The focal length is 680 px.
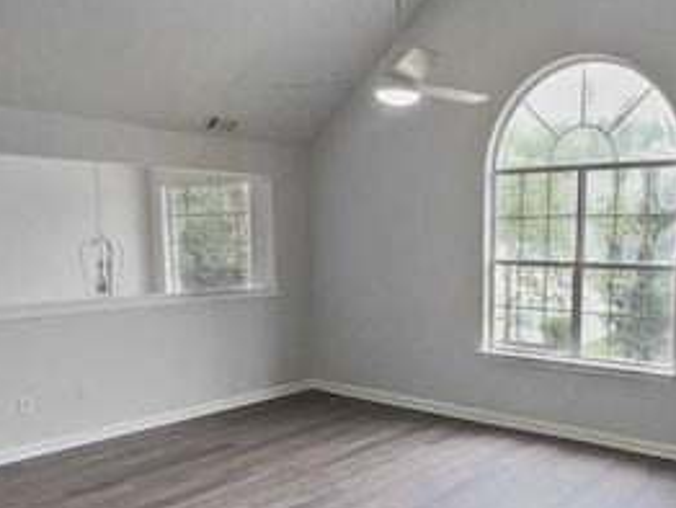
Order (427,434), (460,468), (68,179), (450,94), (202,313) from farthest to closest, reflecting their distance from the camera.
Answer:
(68,179) → (202,313) → (427,434) → (460,468) → (450,94)

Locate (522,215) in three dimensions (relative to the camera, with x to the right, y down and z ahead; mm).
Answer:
(1480, -298, 5238)

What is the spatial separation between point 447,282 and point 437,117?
1.35m

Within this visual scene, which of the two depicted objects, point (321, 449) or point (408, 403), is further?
point (408, 403)

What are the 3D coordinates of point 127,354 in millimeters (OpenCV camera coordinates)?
(-1546, 811, 5685)

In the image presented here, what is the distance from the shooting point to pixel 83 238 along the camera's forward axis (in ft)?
28.2

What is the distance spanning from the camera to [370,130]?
243 inches

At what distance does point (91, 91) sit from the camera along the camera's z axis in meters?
5.23

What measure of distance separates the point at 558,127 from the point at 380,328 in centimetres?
239

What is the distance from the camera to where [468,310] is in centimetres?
550

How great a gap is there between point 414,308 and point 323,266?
1168 millimetres

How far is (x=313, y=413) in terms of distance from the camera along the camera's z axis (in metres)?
5.96

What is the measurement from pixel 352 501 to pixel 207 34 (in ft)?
10.8

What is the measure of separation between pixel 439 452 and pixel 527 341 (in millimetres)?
1195

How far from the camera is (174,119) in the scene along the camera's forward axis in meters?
5.80

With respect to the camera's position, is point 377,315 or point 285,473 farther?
point 377,315

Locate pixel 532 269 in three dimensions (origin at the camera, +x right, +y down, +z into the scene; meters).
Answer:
(1.56, 0.13, 5.19)

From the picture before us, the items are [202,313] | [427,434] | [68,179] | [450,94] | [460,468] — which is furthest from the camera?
[68,179]

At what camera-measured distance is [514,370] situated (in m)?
5.20

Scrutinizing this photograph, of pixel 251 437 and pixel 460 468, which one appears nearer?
pixel 460 468

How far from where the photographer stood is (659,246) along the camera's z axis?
443 cm

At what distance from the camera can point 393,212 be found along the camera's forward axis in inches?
237

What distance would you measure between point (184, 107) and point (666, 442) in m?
4.37
